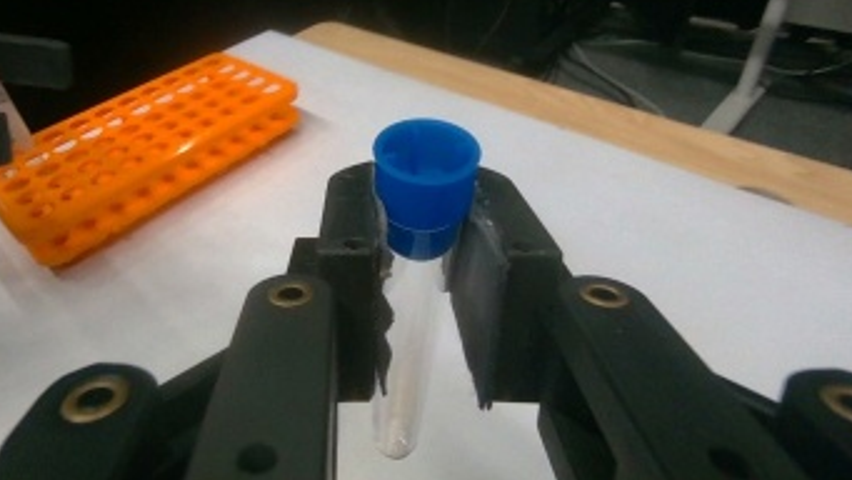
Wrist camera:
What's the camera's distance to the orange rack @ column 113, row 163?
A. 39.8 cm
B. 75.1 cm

A.

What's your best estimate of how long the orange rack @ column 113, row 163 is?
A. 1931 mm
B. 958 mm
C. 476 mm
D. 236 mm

D.

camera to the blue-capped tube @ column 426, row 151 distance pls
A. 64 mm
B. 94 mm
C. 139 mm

B.

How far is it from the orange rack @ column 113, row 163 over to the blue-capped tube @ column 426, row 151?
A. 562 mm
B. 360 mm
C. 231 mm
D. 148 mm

B.

